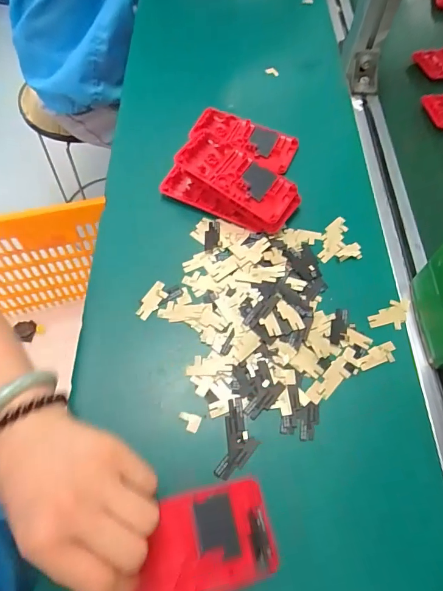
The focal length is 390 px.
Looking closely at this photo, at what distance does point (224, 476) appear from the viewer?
11.95 inches

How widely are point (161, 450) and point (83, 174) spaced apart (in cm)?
119.3

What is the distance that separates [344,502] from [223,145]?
1.354 feet

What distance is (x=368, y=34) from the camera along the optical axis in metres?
0.502

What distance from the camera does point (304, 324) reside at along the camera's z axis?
1.185 feet

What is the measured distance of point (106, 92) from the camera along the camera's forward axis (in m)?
0.740

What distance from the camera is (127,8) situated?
668mm

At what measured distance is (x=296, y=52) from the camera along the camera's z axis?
0.608 metres

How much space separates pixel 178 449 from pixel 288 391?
4.01 inches

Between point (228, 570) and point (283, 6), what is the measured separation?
80.5cm

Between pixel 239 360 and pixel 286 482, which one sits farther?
pixel 286 482

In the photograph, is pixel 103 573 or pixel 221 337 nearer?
pixel 103 573

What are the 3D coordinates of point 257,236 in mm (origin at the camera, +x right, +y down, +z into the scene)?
(37, -61, 408)

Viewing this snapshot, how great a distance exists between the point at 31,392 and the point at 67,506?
8.1 centimetres

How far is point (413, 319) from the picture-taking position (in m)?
0.371

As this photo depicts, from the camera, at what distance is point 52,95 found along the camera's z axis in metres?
0.762

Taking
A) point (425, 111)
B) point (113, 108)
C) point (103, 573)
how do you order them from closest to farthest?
point (103, 573) → point (425, 111) → point (113, 108)

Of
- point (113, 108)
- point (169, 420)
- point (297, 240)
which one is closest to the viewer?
point (169, 420)

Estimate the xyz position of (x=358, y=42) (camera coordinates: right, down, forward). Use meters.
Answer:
(0.179, -0.329, 0.511)

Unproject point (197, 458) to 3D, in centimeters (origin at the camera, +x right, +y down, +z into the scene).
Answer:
(-1.8, 12.8, 30.8)

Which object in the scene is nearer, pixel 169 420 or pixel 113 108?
pixel 169 420

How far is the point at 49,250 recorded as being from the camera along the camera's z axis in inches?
36.72

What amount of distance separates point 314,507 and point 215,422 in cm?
20.6
